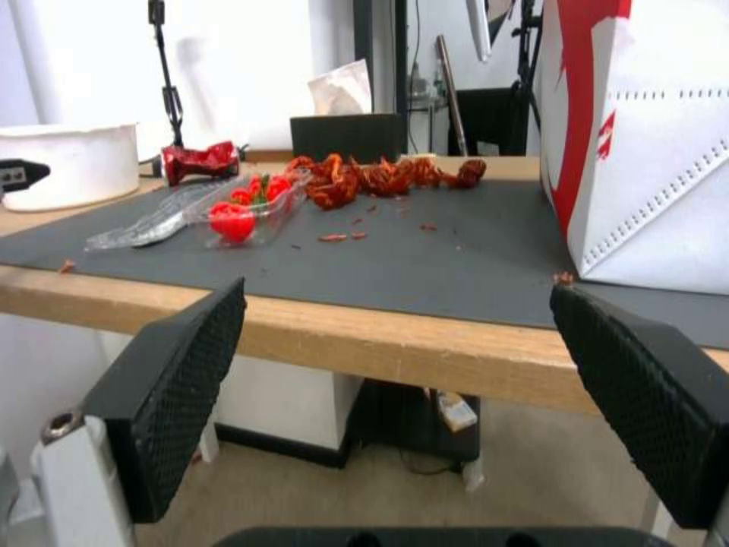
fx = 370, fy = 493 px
Camera distance of the spot at (x=420, y=165)?
(a) 578 mm
(b) 1148 mm
-> (a) 578 mm
Which one is closer up, the spot at (x=347, y=154) or the spot at (x=479, y=456)?
(a) the spot at (x=479, y=456)
(b) the spot at (x=347, y=154)
-> (b) the spot at (x=347, y=154)
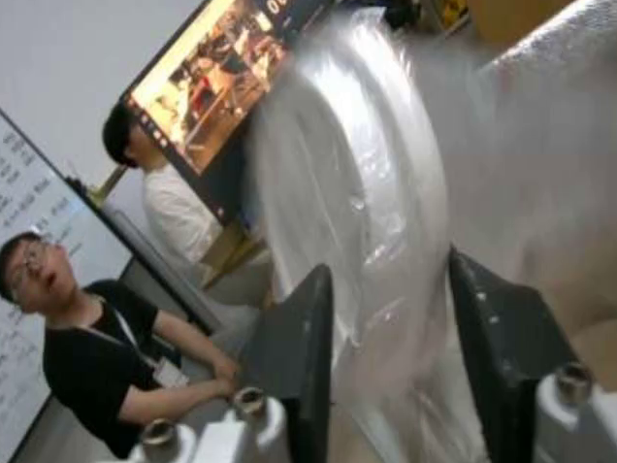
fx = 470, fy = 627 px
Camera distance of the spot at (x=10, y=75)?
(a) 346 mm
(b) 2391 mm
(c) 659 mm
(d) 1255 mm
-> (b) 2391 mm
Which one is closer up, the spot at (x=384, y=280) or the spot at (x=46, y=64)?
(a) the spot at (x=384, y=280)
(b) the spot at (x=46, y=64)
-> (a) the spot at (x=384, y=280)
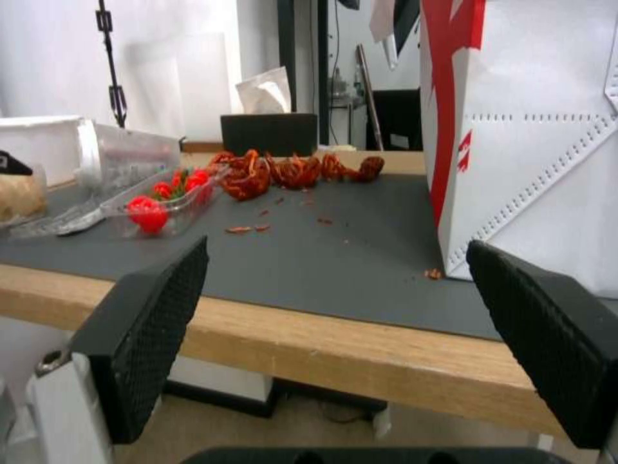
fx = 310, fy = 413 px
Camera distance of the spot at (x=539, y=108)?
(a) 226 mm
(b) 137 mm
-> (a) 226 mm
Which one is closer up, the spot at (x=553, y=237) or the spot at (x=147, y=245)?
(a) the spot at (x=553, y=237)
(b) the spot at (x=147, y=245)
-> (a) the spot at (x=553, y=237)
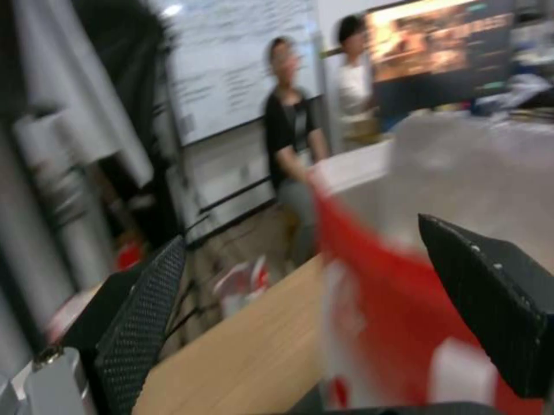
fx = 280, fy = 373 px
Camera distance of the spot at (x=446, y=270)?
(a) 102 mm
(b) 158 mm
-> (a) 102 mm
Which one is closer up, the spot at (x=468, y=245) or the spot at (x=199, y=123)?
(a) the spot at (x=199, y=123)
(b) the spot at (x=468, y=245)
-> (b) the spot at (x=468, y=245)
